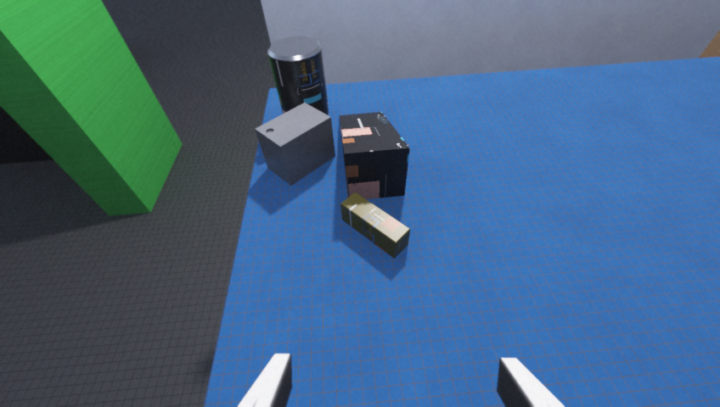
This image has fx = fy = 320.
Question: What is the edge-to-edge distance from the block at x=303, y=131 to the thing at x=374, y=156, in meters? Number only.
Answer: 0.01

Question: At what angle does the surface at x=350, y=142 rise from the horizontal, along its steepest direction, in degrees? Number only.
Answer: 22

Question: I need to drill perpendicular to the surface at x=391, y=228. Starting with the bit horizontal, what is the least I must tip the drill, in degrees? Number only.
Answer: 90

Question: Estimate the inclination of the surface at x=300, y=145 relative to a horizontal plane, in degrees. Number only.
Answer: 90

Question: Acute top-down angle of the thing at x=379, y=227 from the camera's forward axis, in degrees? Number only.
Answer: 45

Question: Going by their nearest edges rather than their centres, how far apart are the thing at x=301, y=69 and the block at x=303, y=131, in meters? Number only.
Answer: 0.03

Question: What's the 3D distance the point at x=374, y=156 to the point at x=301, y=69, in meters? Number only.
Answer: 0.18

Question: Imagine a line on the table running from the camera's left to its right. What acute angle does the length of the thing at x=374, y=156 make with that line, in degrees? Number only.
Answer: 84

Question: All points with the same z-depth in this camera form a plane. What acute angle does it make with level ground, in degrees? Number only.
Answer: 41

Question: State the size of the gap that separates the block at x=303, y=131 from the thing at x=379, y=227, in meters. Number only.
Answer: 0.09

